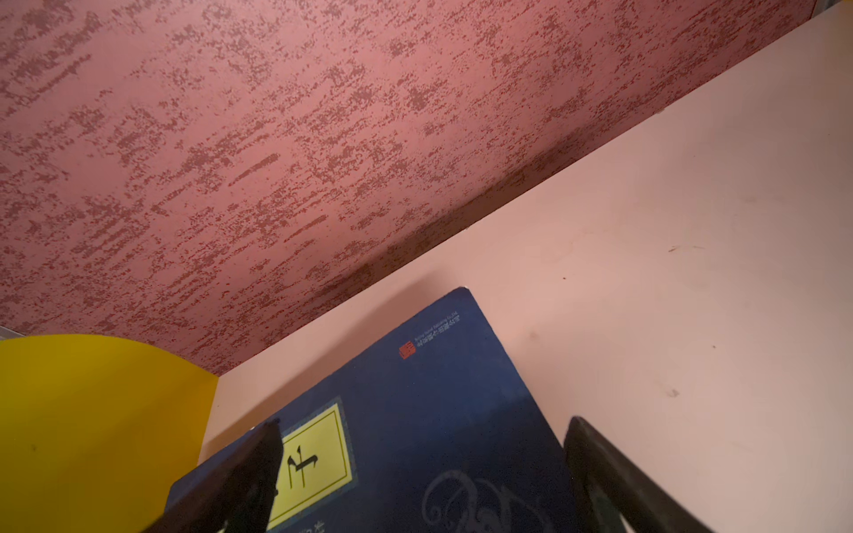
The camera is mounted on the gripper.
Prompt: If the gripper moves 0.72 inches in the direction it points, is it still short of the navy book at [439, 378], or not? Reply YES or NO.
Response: YES

